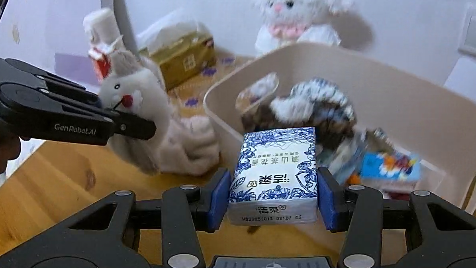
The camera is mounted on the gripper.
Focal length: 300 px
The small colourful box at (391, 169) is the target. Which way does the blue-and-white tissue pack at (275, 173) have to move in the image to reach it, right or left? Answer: right
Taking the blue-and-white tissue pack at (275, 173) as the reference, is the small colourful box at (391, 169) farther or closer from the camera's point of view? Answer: farther
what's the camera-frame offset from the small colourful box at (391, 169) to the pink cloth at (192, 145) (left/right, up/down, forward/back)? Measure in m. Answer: 0.231 left / 0.013 up / 0.099 forward
